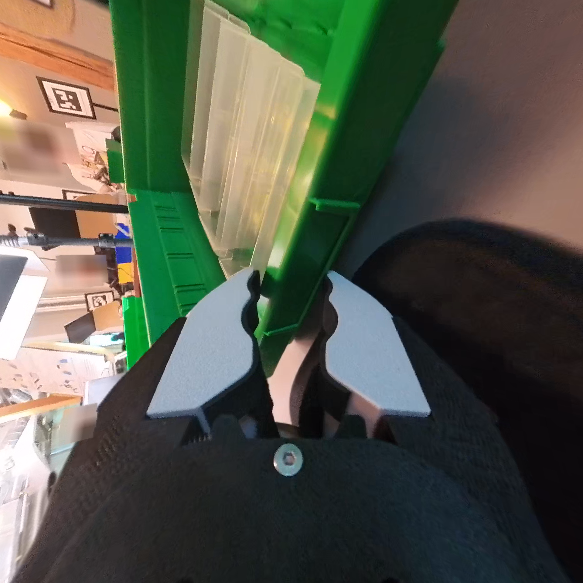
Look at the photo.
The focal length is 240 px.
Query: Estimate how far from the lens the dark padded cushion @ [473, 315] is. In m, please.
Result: Maybe 0.086 m.
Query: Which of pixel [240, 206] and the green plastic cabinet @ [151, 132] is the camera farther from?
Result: That's the green plastic cabinet @ [151, 132].
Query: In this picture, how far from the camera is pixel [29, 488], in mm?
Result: Depth: 4102 mm.
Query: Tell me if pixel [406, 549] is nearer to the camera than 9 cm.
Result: yes
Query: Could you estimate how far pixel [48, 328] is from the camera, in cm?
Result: 452.0 cm from the camera.
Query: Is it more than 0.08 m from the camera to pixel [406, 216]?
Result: yes
